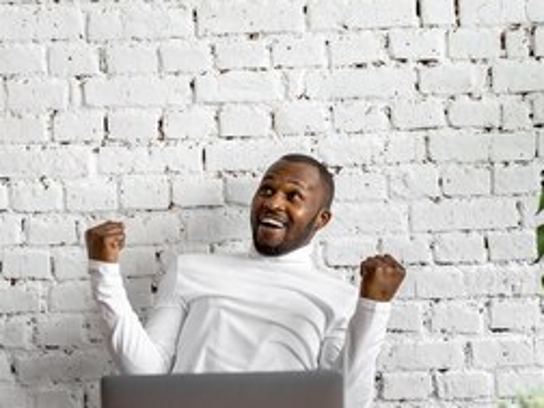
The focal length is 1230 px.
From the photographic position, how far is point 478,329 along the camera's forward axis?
9.59ft

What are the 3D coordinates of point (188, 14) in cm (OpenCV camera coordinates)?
(-20, -45, 289)

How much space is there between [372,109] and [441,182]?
24 centimetres

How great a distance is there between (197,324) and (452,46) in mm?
880

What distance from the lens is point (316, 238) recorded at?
2.92 meters

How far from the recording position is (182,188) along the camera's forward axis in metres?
2.93

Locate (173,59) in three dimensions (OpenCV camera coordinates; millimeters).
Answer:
(-232, -343, 2900)

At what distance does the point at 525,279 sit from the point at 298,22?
2.67 feet

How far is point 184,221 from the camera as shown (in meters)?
2.94

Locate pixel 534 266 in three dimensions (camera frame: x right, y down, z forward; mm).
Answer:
(623, 149, 2908)

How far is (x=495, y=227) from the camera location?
2905 millimetres

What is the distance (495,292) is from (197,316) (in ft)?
2.34

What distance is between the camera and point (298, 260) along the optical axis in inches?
110

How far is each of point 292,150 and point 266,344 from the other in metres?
0.47

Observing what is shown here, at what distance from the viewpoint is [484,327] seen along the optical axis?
292 cm

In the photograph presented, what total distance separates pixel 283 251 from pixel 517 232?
1.87 feet

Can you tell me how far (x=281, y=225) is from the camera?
8.95ft

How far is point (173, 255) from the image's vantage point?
294 centimetres
